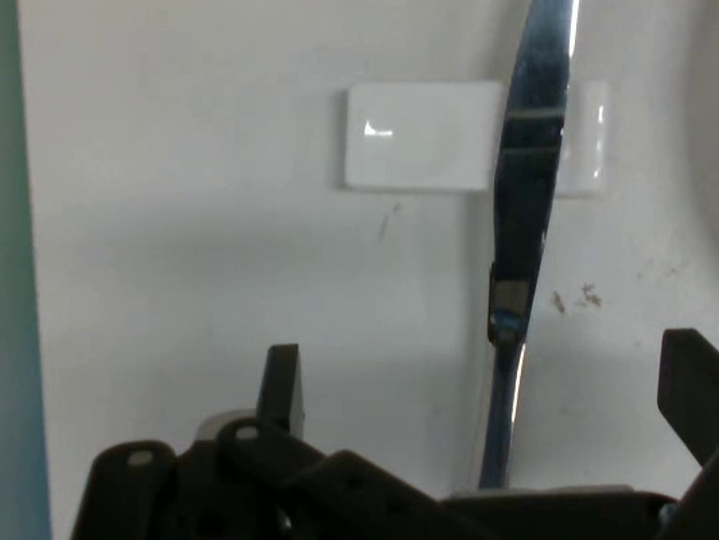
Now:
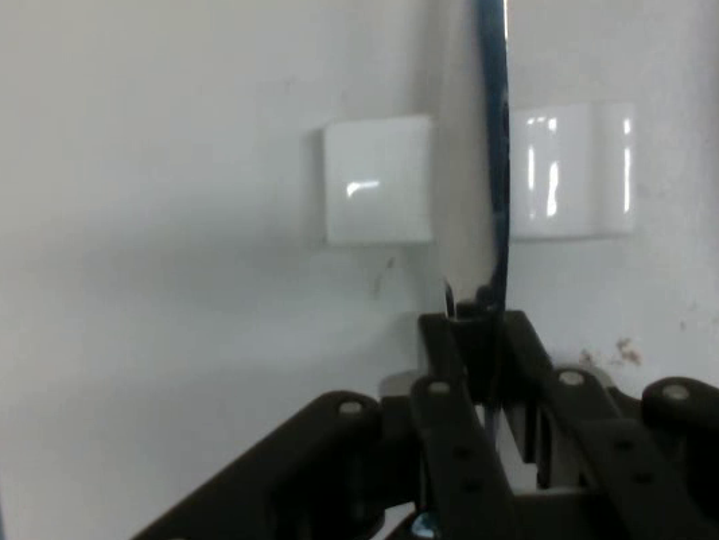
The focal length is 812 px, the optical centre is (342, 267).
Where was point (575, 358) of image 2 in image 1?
[547, 299]
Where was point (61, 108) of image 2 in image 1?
[126, 58]
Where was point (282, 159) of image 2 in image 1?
[311, 114]
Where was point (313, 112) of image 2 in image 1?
[340, 76]
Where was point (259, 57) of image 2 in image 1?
[298, 25]
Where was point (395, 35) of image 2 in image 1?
[415, 15]
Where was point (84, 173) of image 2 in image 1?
[141, 115]
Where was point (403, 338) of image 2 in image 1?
[402, 274]
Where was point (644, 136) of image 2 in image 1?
[617, 114]
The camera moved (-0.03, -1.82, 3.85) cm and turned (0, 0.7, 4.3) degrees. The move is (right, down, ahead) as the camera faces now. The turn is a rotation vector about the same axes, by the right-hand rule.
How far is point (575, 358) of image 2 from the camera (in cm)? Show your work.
In image 1: (547, 299)
Lens distortion: small
Corrected for the turn = (547, 299) rotated by (0, -0.7, -4.3) degrees = (538, 284)
Shift in y = 284 - 358 = -74 px
Pixels from centre = 284 - 267 = 17 px
Depth = (focal length * move down - pixels from centre * move ahead) / shift = (812 * (-1.82) - 17 * 3.85) / (-74) = (-1477.84 - 65.45) / (-74) = -1543.29 / (-74) = 20.9 cm
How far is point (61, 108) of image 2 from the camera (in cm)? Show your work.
In image 1: (126, 58)
Lens distortion: small
Corrected for the turn = (126, 58) rotated by (0, -0.7, -4.3) degrees = (100, 74)
Shift in x = 100 - 61 = 39 px
Pixels from centre = 100 - 342 = -242 px
Depth = (focal length * move right - pixels from centre * move ahead) / shift = (812 * (-0.03) - (-242) * 3.85) / 39 = (-24.36 - (-931.7)) / 39 = 907.34 / 39 = 23.3 cm
